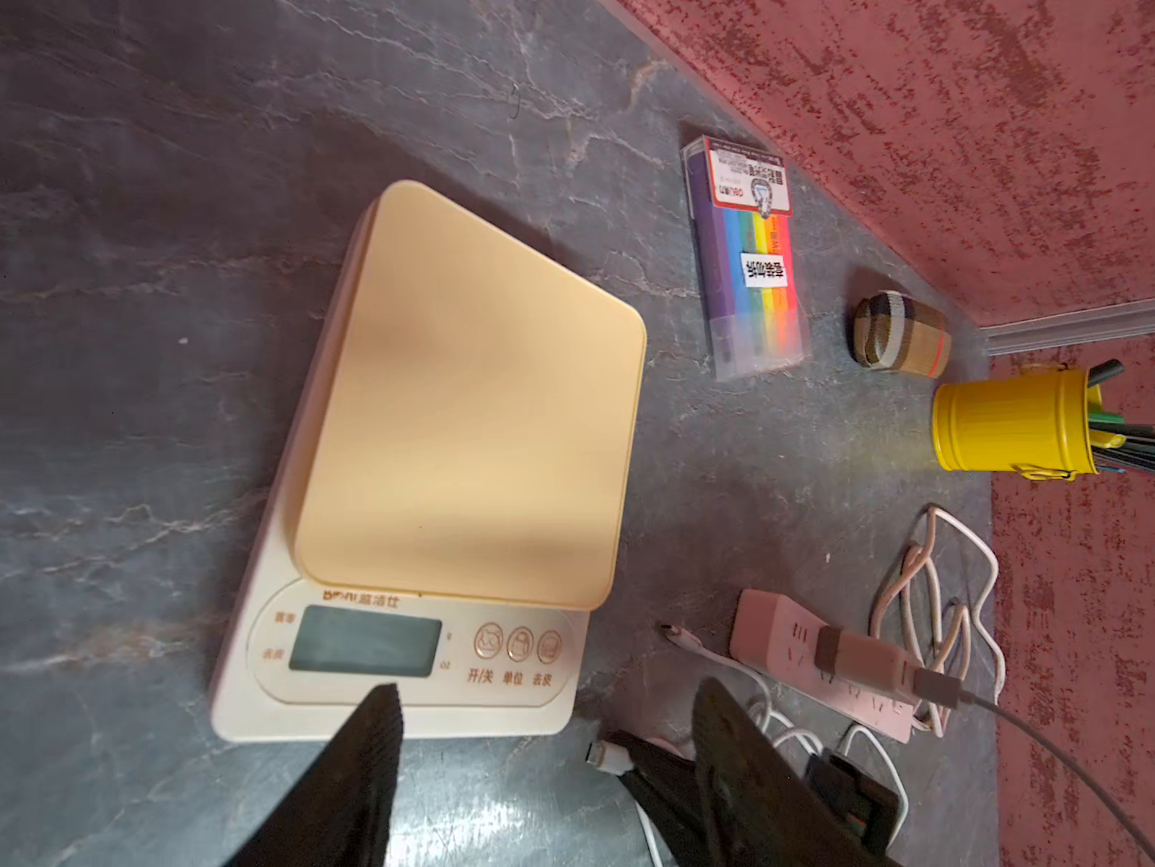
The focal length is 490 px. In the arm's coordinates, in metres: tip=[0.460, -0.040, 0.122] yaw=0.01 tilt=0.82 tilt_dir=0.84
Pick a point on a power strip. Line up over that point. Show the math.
Power strip: pixel (775, 627)
Where the gripper would land: (396, 610)
Error right in the picture ≈ 0.225 m
Error up in the picture ≈ -0.039 m
Picture right, in the arm's axes = (cos(yaw), sin(yaw)) = (cos(0.01), sin(0.01)) = (1.000, 0.010)
Picture up, in the arm's axes = (-sin(yaw), cos(yaw)) = (-0.010, 1.000)
Move = error right * picture right + error up * picture up = 0.225 * (1.000, 0.010) + (-0.039) * (-0.010, 1.000) = (0.225, -0.037) m
Target = tip + move = (0.460, -0.040) + (0.225, -0.037) = (0.685, -0.077) m
Length of the move = sqrt(0.225^2 + (-0.037)^2) = 0.228 m
Lined up before the move (within 0.02 m)? 0.228 >= 0.02, so no
